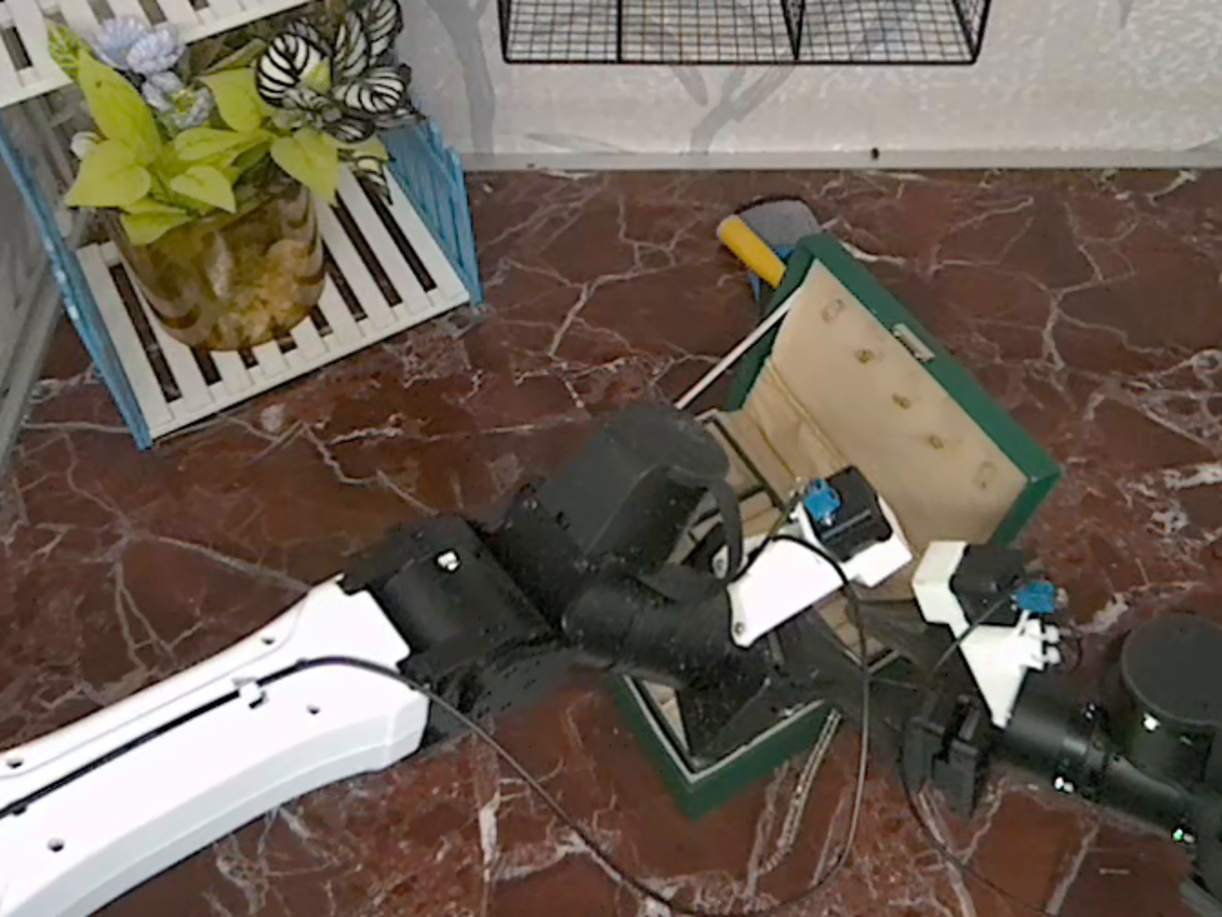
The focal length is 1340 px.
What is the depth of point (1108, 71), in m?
1.21
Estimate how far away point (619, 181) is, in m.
1.23
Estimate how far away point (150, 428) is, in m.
1.03
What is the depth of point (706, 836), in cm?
85.4
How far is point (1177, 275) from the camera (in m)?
1.16
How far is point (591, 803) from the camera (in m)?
0.87
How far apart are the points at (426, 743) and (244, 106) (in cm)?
51.5
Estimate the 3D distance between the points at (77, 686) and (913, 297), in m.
0.71
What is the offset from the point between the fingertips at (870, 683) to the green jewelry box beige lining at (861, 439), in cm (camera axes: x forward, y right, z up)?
20.7, 2.8, 10.1
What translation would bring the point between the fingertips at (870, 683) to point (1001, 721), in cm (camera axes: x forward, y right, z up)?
-2.5, 6.1, -1.1
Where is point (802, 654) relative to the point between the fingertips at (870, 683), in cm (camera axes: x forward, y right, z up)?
-6.9, -4.3, 3.4
